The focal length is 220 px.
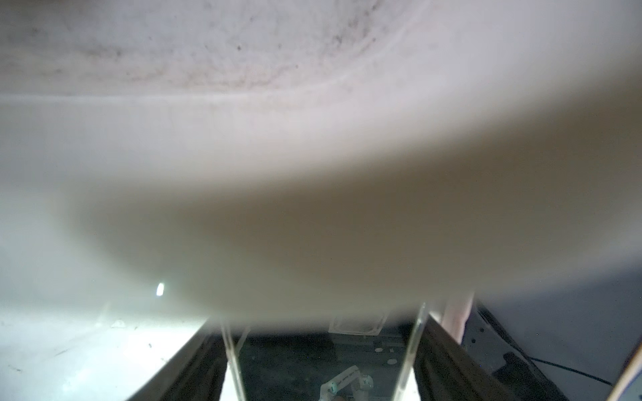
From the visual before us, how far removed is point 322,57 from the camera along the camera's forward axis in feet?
0.25

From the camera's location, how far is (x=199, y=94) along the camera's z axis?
0.274 feet

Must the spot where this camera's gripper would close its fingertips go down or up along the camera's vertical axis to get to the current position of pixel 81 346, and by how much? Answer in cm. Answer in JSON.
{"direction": "down", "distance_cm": 3.1}

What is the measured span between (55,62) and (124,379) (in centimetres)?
16.1

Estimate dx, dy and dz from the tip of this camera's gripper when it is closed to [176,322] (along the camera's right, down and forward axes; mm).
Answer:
(-77, 12, 26)

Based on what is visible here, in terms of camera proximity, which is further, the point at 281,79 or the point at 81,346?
the point at 81,346

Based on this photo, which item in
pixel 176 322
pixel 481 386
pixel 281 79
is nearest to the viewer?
pixel 481 386

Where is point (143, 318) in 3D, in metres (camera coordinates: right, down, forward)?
(-0.094, 0.061, 0.121)

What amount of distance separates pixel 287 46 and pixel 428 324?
0.345 feet

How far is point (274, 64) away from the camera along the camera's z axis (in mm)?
79

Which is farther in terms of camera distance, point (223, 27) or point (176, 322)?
point (176, 322)

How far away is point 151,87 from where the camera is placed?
0.08 metres

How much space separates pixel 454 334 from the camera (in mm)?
103

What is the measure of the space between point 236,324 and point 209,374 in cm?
3.6

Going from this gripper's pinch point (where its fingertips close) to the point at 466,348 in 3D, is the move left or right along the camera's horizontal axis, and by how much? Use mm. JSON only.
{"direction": "right", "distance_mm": 67}

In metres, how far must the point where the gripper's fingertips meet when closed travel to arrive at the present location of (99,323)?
0.13

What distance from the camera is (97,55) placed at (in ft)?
0.27

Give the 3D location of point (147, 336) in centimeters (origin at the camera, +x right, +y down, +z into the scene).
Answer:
(-9.4, 7.2, 12.5)

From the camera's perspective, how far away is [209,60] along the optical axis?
0.261 feet

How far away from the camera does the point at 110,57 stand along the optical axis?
0.08 meters

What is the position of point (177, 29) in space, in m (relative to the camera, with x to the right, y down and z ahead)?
(-0.048, -0.054, 0.077)

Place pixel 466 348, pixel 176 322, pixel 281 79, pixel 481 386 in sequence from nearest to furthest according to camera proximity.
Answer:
pixel 481 386, pixel 281 79, pixel 466 348, pixel 176 322

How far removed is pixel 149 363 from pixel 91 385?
5.0 cm

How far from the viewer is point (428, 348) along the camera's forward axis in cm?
7.8

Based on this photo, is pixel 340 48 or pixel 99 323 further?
pixel 99 323

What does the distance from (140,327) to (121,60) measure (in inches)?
4.85
